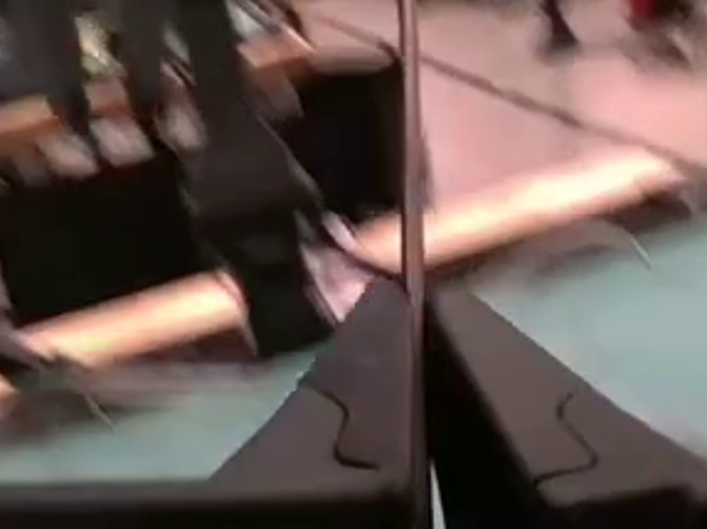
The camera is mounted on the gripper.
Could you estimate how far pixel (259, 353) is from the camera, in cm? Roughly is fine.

Maybe 59 centimeters.

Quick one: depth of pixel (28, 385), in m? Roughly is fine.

Pixel (28, 385) sits about 0.59 meters away.

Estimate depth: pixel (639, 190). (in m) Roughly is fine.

Its depth is about 0.72 meters.

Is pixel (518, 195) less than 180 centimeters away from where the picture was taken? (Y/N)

Y

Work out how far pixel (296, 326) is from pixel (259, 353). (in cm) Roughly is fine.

I'd say 4 centimeters.

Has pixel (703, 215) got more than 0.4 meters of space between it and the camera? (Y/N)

Y

